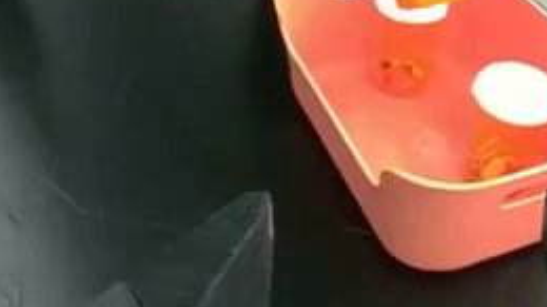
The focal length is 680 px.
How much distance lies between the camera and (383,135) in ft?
1.373

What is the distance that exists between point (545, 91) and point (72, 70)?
30.1cm

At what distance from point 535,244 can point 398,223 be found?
86 mm

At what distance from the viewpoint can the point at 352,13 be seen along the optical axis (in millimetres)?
442

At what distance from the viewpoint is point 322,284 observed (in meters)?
0.337

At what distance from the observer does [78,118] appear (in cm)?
43.3

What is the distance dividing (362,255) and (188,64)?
196mm

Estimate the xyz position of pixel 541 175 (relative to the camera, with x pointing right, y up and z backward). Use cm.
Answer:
(11.7, -1.0, -28.9)

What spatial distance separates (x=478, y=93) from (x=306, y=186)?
10.8 centimetres

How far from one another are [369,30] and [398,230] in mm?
176

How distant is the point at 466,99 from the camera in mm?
439

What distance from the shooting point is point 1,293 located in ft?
1.114

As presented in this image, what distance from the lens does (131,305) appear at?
2.85 inches

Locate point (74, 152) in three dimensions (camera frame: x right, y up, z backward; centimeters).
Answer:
(-11.2, 0.1, -41.1)

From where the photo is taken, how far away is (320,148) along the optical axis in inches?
16.10

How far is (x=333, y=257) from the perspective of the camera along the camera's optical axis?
0.349 meters

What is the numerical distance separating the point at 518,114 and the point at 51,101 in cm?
28.4

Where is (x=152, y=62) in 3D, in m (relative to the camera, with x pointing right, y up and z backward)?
(-0.080, 0.063, -0.475)
